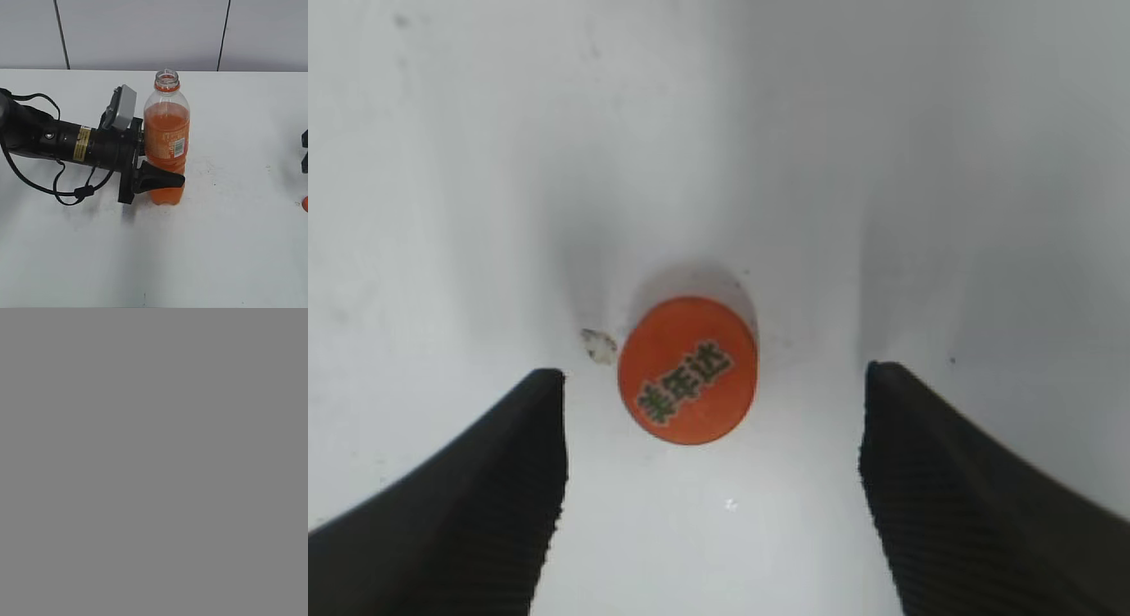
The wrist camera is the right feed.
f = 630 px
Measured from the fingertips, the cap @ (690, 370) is 1 cm away.
